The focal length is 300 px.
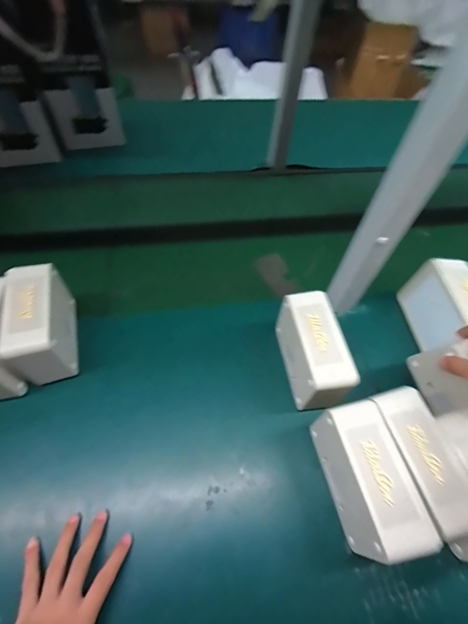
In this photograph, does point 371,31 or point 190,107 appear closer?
point 190,107

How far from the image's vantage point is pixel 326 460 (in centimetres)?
38.2

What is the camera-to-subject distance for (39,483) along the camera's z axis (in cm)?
39.7

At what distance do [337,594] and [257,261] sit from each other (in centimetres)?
49.0

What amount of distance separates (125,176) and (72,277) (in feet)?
1.09

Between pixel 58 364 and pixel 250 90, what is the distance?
1.71 m

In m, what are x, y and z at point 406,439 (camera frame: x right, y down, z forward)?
(0.183, 0.135, 0.316)

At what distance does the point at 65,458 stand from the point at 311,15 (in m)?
0.84

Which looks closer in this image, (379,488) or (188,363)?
(379,488)

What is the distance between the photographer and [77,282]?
1.769ft

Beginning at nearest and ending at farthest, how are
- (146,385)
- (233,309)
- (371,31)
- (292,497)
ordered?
(292,497)
(146,385)
(233,309)
(371,31)

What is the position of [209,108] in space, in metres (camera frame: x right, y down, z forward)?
(-0.079, -0.663, 0.973)

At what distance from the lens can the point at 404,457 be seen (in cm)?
30.7

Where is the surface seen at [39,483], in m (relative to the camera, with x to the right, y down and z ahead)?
(-0.258, 0.229, 0.397)

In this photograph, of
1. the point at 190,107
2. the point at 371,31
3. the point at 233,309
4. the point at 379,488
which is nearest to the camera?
the point at 379,488

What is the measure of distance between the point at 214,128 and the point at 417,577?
3.870ft

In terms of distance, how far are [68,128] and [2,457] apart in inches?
27.17

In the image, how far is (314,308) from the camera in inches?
15.78

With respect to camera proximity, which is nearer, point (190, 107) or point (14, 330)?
point (14, 330)

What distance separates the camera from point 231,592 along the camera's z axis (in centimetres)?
34.4

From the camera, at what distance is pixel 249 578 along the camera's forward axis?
1.153 feet

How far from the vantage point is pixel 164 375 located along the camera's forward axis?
0.48 m

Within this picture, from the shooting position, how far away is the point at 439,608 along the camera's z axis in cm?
32.2
